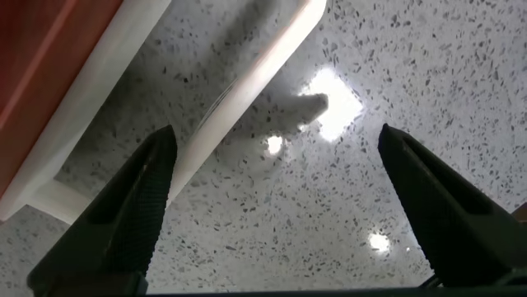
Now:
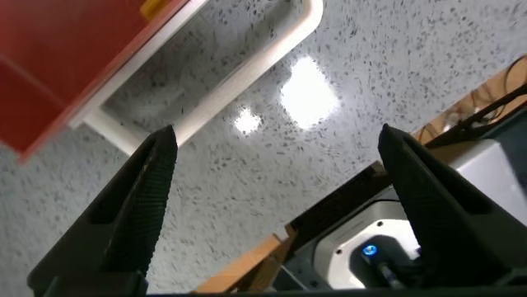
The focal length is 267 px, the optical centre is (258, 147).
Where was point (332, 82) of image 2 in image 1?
hidden
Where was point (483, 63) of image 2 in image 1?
out of view
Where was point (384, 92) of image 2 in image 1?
[485, 172]
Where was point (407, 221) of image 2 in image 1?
hidden
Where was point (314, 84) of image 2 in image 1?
hidden
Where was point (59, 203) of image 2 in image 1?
out of view
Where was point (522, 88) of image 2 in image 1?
out of view
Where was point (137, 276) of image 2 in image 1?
on the gripper
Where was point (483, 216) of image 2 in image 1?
on the gripper
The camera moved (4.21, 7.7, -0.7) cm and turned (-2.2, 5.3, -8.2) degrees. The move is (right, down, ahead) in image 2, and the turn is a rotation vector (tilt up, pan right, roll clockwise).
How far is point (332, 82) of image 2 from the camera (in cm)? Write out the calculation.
In image 1: hidden, so can't triangulate
Depth by eye ≈ 20.4 cm
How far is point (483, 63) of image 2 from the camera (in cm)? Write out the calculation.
In image 1: out of view, so can't triangulate
Depth by eye ≈ 21.7 cm
